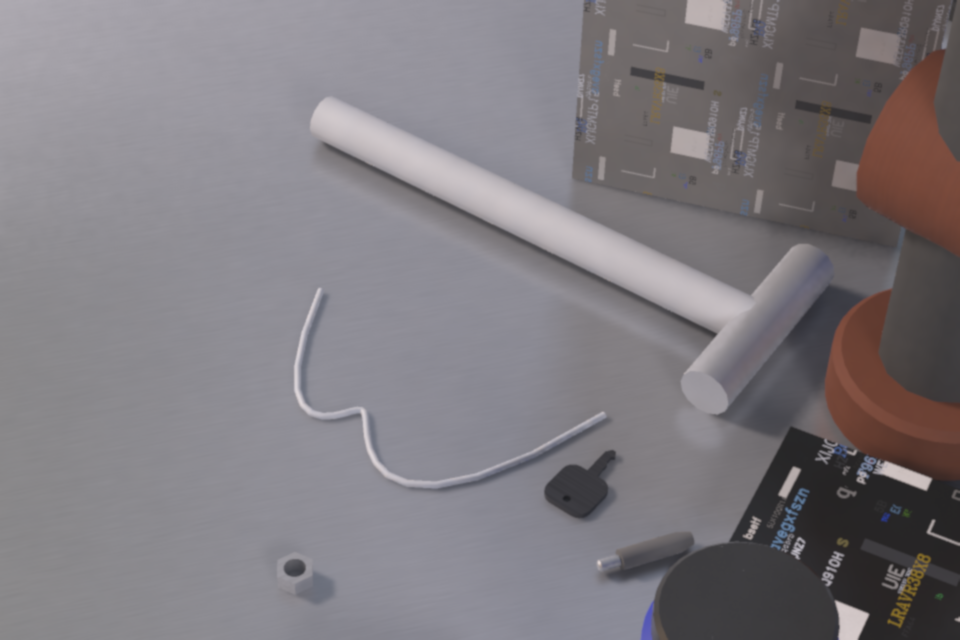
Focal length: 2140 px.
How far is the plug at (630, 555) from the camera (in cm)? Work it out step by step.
Physical size ≈ 4.8 cm
Opposite edges: (597, 566), (693, 537)
Size in the image = √((693 − 597)² + (566 − 537)²) = 100 px
Depth = focal length × physical size / size in the image = 2140 × 4.8 / 100 = 102.7 cm
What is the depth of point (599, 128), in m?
1.144
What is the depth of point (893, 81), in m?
1.066
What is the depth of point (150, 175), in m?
1.171
